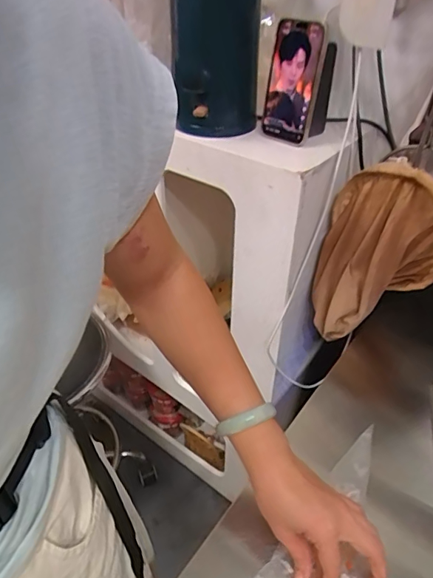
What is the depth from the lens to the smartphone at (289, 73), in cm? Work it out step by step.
Edge pixels: (303, 20), (281, 139)
Actual size parallel to the image plane ≈ 17.6 cm
Size in the image = √((303 − 281)² + (139 − 20)²) = 121 px
Focal length ≈ 450 px
Distance from the camera = focal length × actual size / size in the image = 450 × 17.6 / 121 = 65.5 cm
